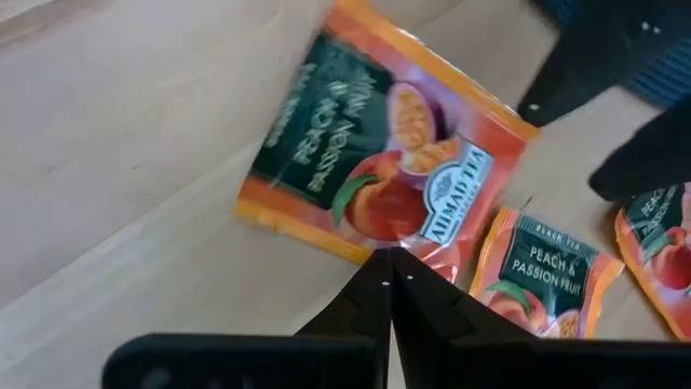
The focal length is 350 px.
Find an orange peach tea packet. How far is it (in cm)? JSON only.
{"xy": [392, 149], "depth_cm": 9.8}
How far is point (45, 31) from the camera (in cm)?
7.7
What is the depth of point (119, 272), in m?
0.082
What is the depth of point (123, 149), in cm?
8.2
